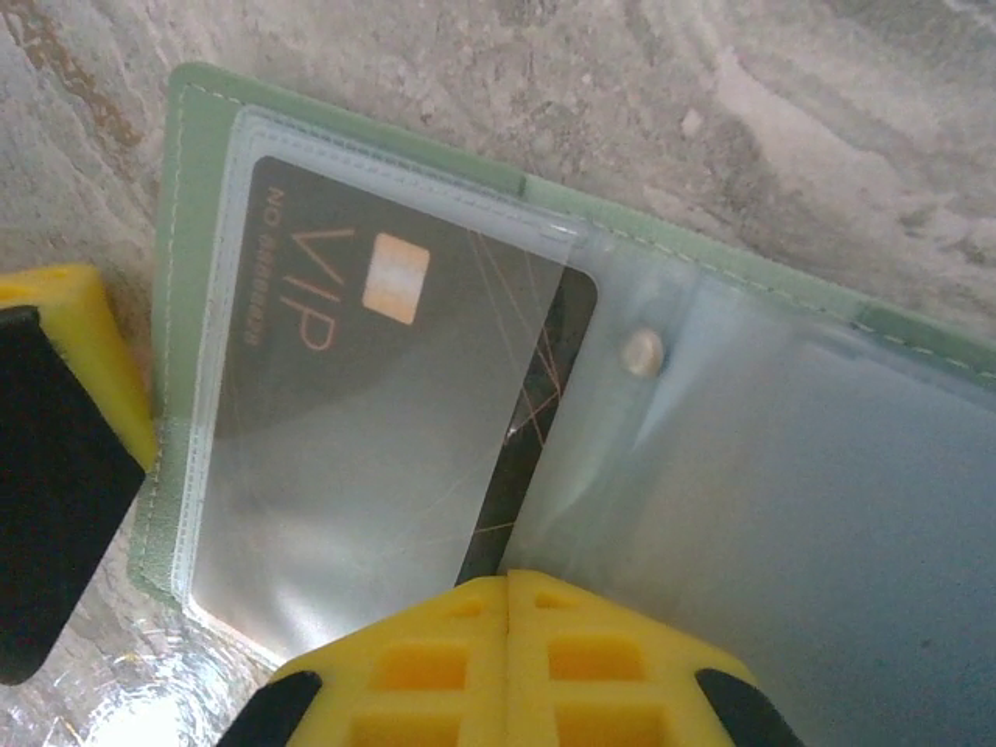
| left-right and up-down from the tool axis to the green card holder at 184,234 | Left by 2 in, then up by 2 in |
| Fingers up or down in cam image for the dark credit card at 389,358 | Up |
